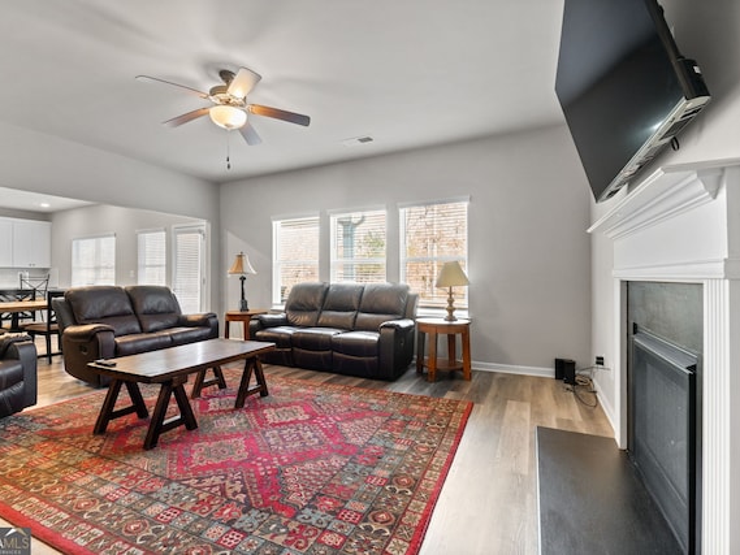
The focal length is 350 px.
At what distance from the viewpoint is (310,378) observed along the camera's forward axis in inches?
146

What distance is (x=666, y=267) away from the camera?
1414mm

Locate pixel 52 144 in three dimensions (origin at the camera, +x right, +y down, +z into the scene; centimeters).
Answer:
(-364, -152, 396)

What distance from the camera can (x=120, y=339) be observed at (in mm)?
3601

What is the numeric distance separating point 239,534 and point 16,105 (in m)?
4.27

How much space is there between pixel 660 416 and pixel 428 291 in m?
2.94

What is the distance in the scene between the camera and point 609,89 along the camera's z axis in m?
1.46

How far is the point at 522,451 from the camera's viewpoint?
2.16 metres

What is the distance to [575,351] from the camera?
3.72m

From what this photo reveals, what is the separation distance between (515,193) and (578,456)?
9.22 feet

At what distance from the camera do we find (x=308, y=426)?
2512mm

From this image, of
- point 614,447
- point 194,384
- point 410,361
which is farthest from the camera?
point 410,361

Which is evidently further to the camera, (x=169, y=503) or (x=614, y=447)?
(x=614, y=447)

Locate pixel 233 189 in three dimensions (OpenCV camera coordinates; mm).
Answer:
(-2317, -1495, 5893)

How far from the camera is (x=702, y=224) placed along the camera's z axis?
3.67 ft

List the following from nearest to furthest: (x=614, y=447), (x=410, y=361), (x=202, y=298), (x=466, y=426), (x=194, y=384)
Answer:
(x=614, y=447) → (x=466, y=426) → (x=194, y=384) → (x=410, y=361) → (x=202, y=298)

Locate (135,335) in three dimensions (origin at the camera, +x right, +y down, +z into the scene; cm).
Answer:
(-260, 65, 385)

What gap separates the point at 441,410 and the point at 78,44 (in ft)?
12.2

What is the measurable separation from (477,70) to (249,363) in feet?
9.86

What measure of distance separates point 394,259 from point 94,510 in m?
3.65

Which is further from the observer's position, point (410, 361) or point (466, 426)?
point (410, 361)

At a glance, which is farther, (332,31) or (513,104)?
(513,104)

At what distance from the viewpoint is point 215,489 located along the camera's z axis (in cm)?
176
